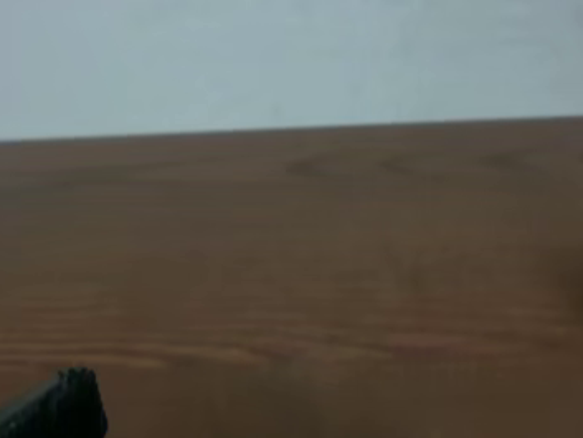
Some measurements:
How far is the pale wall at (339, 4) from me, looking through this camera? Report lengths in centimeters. Approx. 54.0 centimeters.
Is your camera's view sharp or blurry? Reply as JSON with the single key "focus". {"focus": "blurry"}
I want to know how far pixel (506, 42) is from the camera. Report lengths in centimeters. Approx. 54.3 centimeters.
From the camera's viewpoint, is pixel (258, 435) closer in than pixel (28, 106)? Yes.
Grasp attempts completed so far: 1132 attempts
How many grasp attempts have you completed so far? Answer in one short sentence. I have completed 1132 grasp attempts so far.
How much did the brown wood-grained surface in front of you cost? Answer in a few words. Can't tell from the photo.
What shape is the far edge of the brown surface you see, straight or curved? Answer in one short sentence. The far edge is straight.
